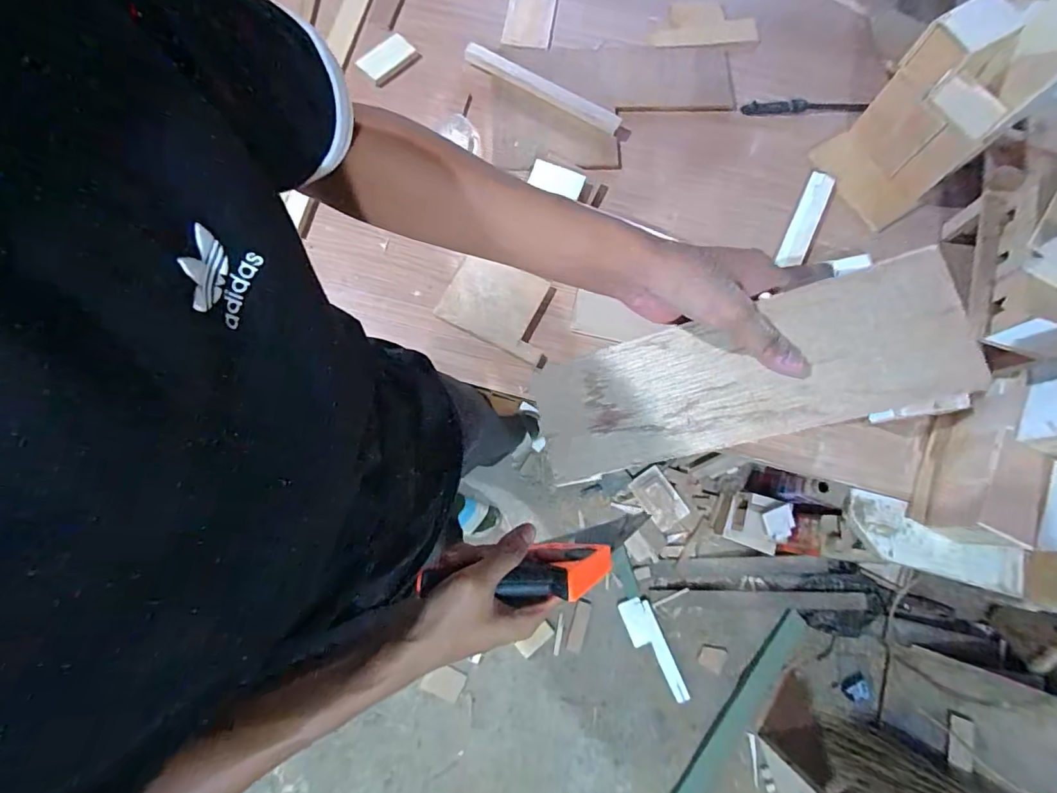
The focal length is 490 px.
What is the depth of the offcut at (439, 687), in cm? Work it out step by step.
Edges: (423, 677), (461, 693)
Real span ≈ 11.2 cm
Span in pixels = √((461 − 423)² + (693 − 677)²) = 41 px
Depth = focal length × real span / span in pixels = 490 × 11.2 / 41 = 133.9 cm
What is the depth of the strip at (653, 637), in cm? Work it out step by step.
Edges: (633, 597), (679, 703)
Real span ≈ 31.2 cm
Span in pixels = √((679 − 633)² + (703 − 597)²) = 116 px
Depth = focal length × real span / span in pixels = 490 × 31.2 / 116 = 131.8 cm
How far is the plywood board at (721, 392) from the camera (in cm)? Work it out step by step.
Edges: (545, 450), (968, 317)
Real span ≈ 31.9 cm
Span in pixels = √((968 − 545)² + (450 − 317)²) = 443 px
Depth = focal length × real span / span in pixels = 490 × 31.9 / 443 = 35.3 cm
